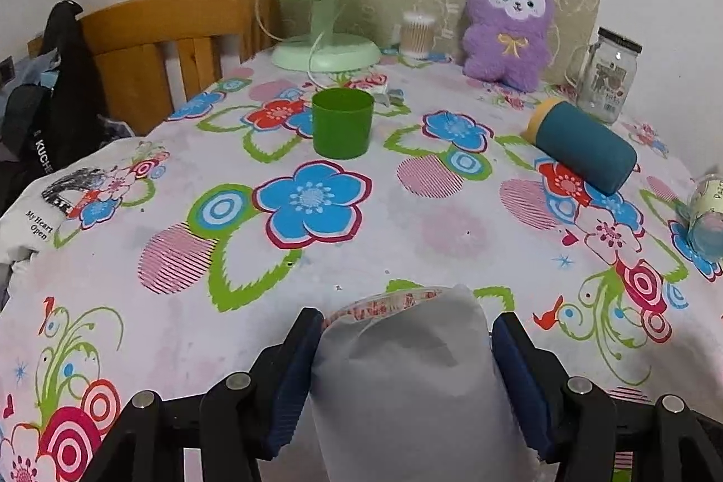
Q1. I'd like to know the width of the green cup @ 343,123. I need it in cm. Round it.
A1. 5 cm

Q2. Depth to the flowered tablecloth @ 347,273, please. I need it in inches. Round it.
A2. 8 in

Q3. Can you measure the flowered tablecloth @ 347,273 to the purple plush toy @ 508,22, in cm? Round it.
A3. 43 cm

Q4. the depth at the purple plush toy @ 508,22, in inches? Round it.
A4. 16 in

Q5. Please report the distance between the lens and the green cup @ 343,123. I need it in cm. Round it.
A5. 25 cm

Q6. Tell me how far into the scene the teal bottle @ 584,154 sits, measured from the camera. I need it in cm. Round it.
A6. 29 cm

